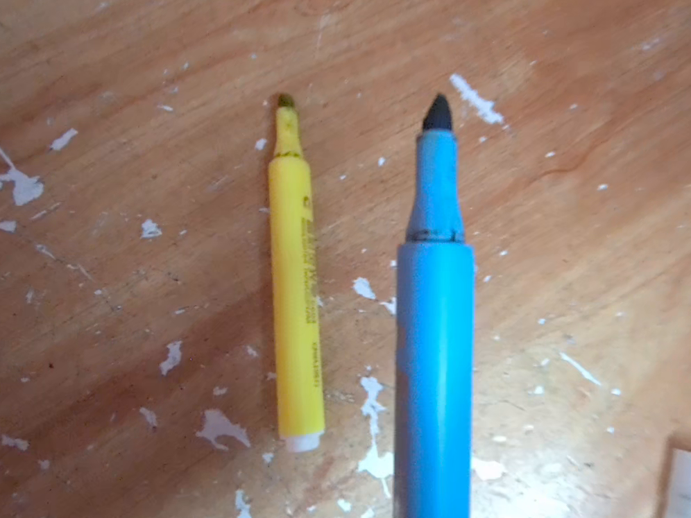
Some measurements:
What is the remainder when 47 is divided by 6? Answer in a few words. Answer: The remainder is 5.
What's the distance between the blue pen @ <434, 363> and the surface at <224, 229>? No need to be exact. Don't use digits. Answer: thirteen centimetres
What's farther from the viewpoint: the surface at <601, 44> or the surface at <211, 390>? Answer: the surface at <601, 44>
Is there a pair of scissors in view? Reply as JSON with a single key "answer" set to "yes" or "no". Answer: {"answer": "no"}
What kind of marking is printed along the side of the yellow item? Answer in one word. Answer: Text
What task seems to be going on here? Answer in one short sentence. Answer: Two uncapped markers are being shown or handled at a wooden surface.
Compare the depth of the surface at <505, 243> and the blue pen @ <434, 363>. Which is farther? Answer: the surface at <505, 243>
